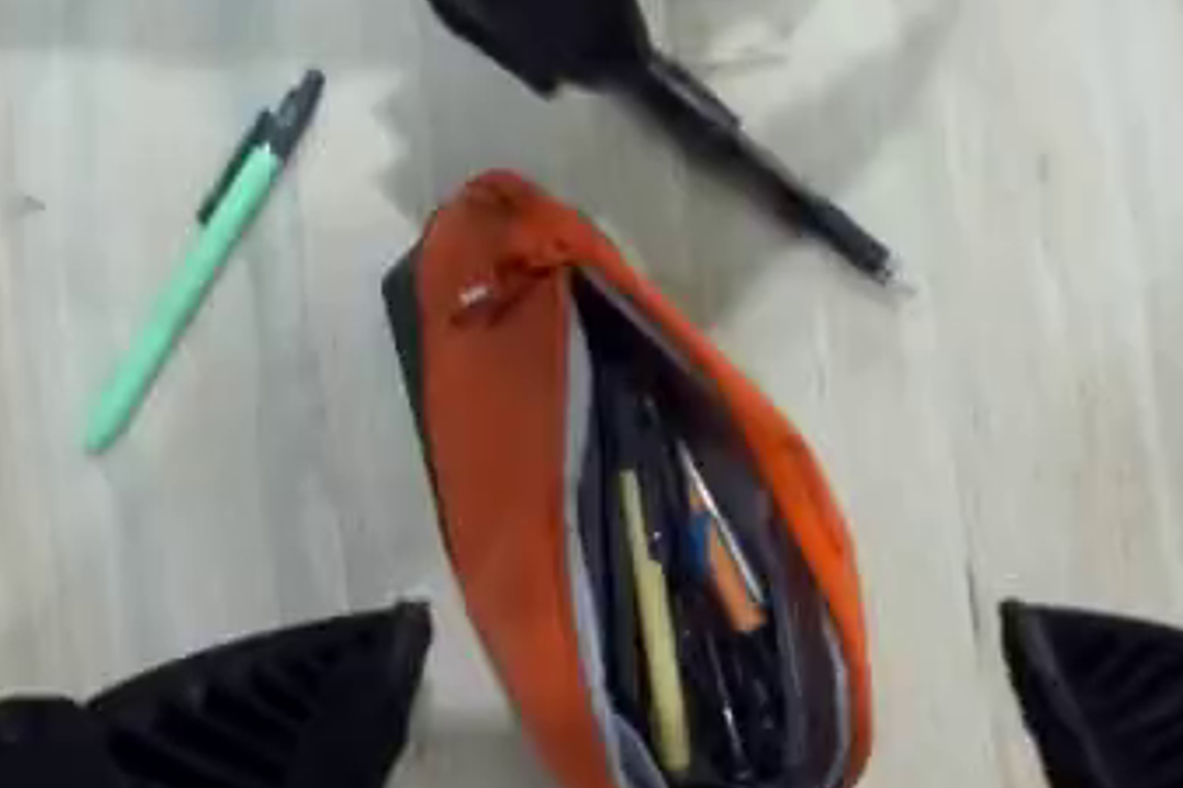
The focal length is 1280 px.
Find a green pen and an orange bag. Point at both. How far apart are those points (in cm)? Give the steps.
Green pen: pixel (274, 134), depth ≈ 43.4 cm
Orange bag: pixel (516, 292), depth ≈ 37.7 cm
Offset across the image ≈ 11.0 cm
Depth offset = 43.4 - 37.7 = 5.7 cm
Distance = √(offset across the image² + depth offset²) = √(11.0² + 5.7²) = 12.4 cm
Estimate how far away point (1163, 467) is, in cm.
51.2
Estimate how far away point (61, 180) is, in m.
0.42
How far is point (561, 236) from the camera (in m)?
0.36
